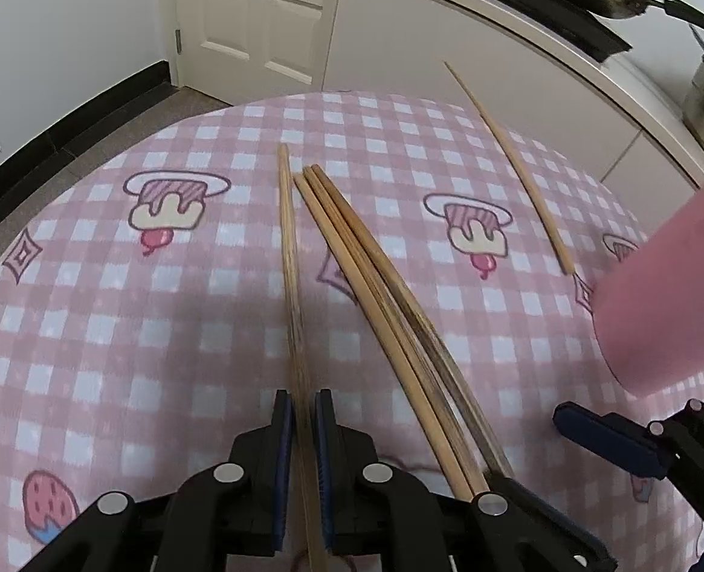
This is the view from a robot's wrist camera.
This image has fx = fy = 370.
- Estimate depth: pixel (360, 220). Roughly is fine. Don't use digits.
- seventeen centimetres
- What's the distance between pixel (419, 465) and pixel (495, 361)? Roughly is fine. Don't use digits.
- six centimetres
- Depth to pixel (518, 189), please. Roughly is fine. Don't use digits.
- twenty-one centimetres
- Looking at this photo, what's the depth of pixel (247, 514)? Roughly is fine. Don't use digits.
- six centimetres
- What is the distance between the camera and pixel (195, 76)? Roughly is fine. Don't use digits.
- one hundred twenty-three centimetres
